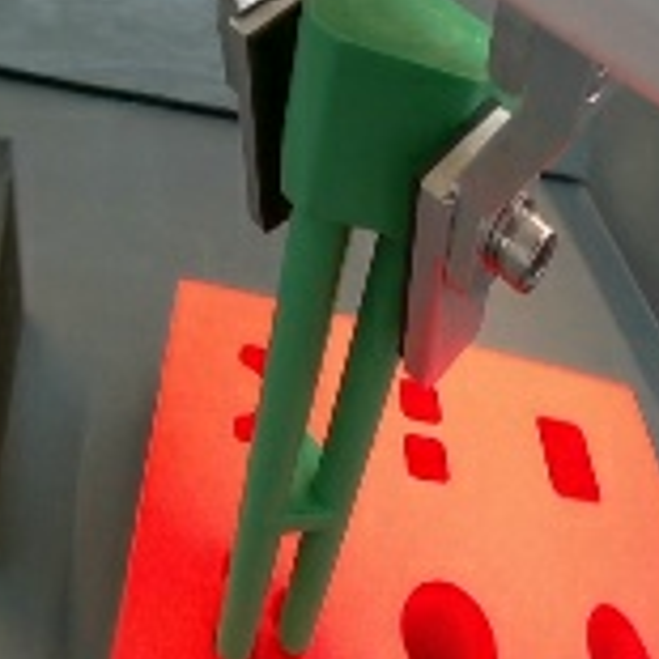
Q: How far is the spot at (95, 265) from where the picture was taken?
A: About 36.8 cm.
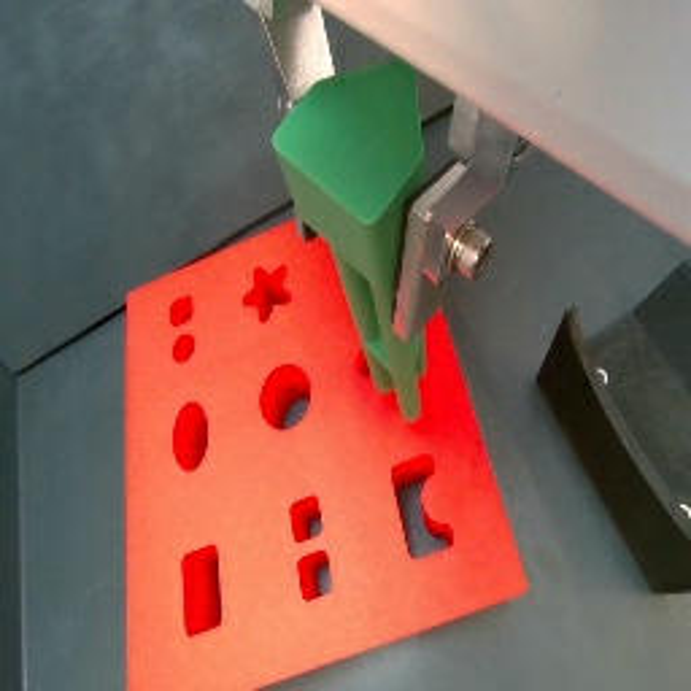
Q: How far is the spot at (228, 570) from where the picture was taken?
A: About 25.3 cm.
